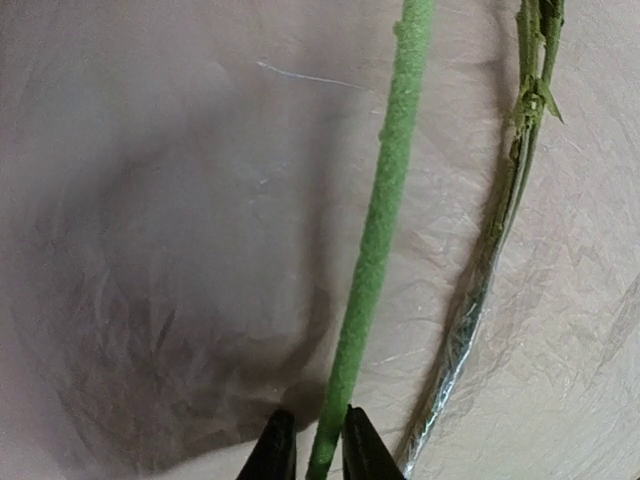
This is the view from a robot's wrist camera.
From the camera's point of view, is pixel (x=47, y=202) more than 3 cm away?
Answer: Yes
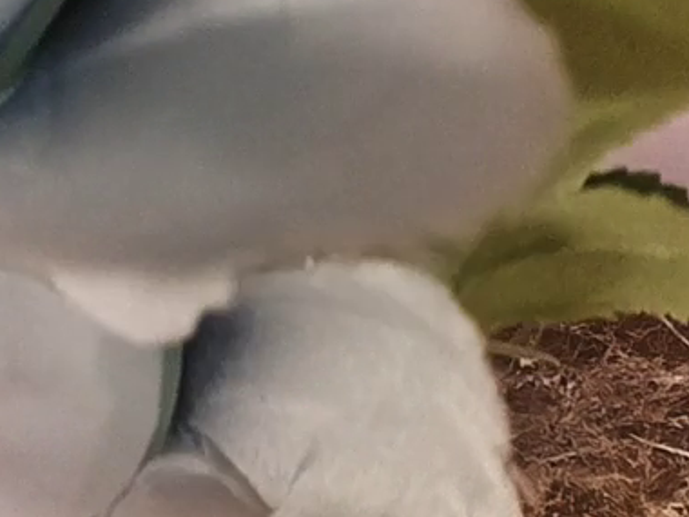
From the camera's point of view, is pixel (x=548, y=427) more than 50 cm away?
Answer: No
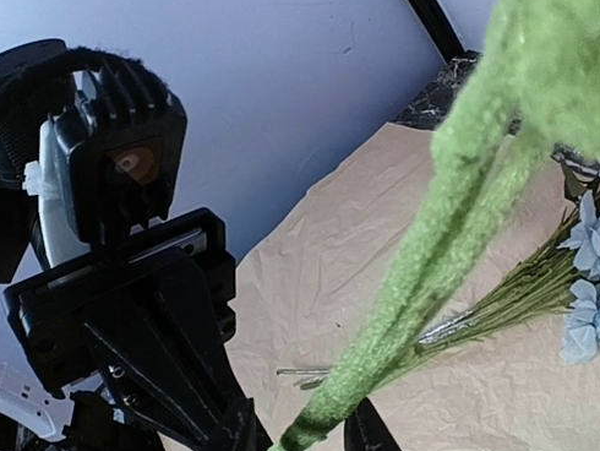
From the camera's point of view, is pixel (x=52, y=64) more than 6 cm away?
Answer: Yes
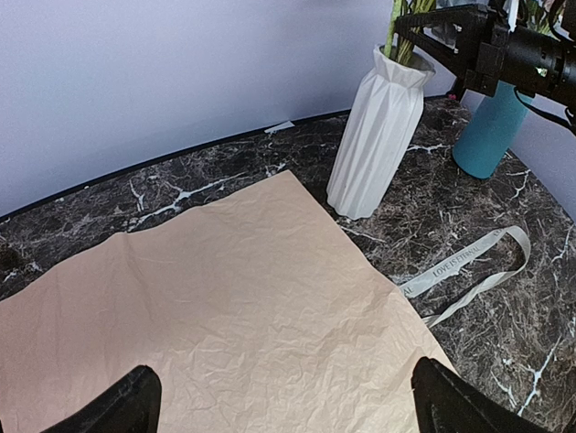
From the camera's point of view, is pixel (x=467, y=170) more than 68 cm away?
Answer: No
